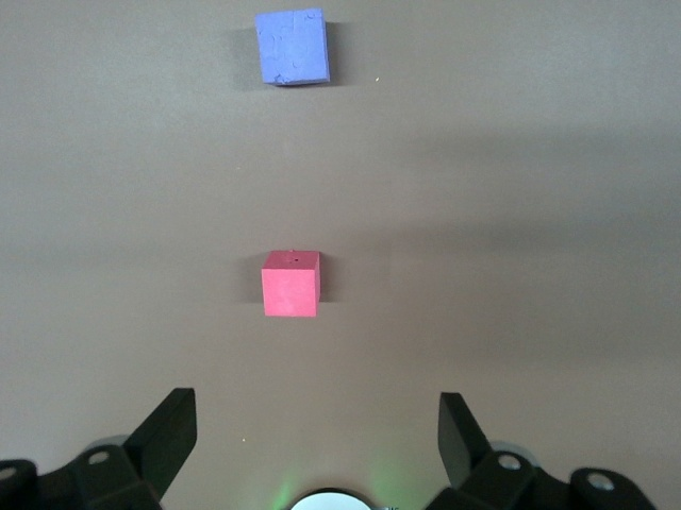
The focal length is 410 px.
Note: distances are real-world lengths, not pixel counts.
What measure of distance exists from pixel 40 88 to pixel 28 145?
0.220ft

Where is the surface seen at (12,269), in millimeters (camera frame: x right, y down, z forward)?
(-426, 13, 525)

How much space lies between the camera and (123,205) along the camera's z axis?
1.616 feet

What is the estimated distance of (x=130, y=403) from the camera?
1.958ft

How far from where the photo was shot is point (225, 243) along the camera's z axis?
50.7 cm

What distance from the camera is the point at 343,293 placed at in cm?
52.6

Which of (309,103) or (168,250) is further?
(168,250)

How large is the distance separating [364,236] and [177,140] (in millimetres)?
241

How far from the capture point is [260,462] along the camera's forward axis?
24.84 inches

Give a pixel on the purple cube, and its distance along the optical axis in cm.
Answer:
[291,48], 37.7 cm

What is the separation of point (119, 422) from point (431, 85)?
24.81 inches

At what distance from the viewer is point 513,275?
20.17 inches

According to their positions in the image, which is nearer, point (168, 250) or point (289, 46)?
point (289, 46)

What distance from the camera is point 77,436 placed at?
62.1 cm

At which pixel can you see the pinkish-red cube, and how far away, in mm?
[291, 285], 462 mm

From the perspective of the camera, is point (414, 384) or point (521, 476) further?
point (414, 384)

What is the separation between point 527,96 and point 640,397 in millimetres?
448

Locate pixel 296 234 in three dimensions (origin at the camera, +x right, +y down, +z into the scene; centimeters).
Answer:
(-5.8, -3.1, 50.0)

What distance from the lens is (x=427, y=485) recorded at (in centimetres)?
63.7
